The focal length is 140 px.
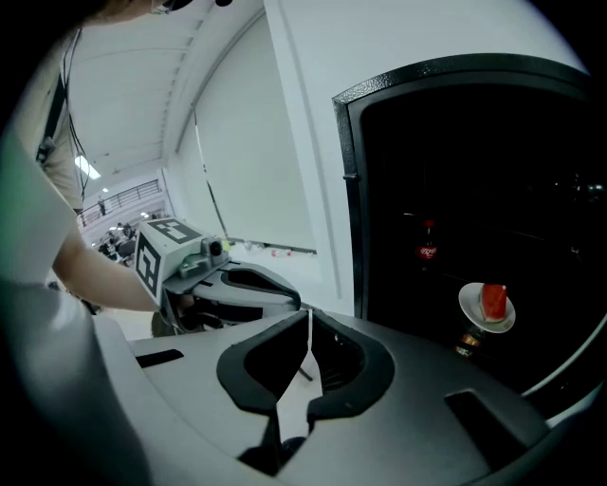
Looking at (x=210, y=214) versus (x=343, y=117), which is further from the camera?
(x=210, y=214)

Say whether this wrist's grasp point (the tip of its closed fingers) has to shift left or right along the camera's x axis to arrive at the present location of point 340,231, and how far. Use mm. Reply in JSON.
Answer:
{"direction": "right", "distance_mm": 151}

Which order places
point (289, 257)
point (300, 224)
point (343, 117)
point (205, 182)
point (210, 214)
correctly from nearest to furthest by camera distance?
point (343, 117) < point (300, 224) < point (289, 257) < point (205, 182) < point (210, 214)

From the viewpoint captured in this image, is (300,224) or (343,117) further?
(300,224)

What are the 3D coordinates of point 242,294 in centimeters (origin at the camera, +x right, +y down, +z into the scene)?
(-5.8, 4.5, 11.4)

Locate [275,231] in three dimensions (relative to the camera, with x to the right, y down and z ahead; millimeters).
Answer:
(-281, -95, 1187)

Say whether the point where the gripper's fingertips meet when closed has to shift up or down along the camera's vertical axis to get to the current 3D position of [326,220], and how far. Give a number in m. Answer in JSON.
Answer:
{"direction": "up", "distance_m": 0.155}

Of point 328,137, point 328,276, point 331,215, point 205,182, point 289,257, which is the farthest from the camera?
point 205,182

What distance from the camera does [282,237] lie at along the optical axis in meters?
1.174

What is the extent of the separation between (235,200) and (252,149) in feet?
1.947

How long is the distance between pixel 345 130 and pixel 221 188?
1.716m

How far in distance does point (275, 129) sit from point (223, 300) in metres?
1.010

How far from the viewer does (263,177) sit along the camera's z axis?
1003 millimetres

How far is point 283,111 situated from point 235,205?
3.354ft

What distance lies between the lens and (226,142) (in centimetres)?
108.4

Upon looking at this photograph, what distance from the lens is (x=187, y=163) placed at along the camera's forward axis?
1.847 m

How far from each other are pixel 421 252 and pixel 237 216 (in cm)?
159.4

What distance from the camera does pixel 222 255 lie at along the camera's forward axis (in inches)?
5.94

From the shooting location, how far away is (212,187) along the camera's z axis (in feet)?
5.092

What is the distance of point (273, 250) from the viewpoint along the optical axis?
52.19 inches

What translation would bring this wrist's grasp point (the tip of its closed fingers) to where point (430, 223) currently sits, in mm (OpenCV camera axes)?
(285, -96, 166)

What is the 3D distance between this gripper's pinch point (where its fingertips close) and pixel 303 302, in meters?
1.092

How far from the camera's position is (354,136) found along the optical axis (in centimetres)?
14.9

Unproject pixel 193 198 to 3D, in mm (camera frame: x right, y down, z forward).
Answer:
(-2176, -818, 2210)

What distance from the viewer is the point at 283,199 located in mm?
987

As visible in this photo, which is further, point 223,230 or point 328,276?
point 223,230

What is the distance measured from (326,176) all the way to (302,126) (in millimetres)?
242
